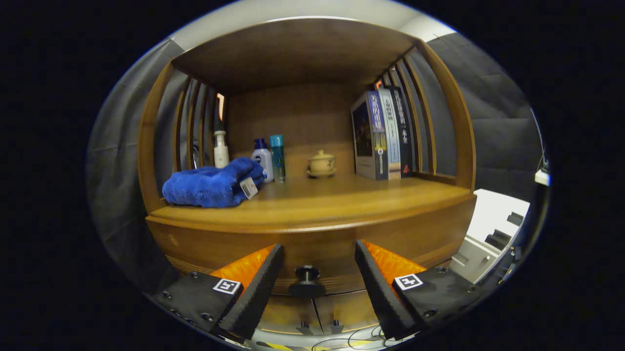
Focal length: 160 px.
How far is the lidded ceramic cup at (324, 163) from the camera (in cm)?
46.2
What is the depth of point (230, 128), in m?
0.500
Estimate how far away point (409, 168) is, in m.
0.354
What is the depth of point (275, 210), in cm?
20.1
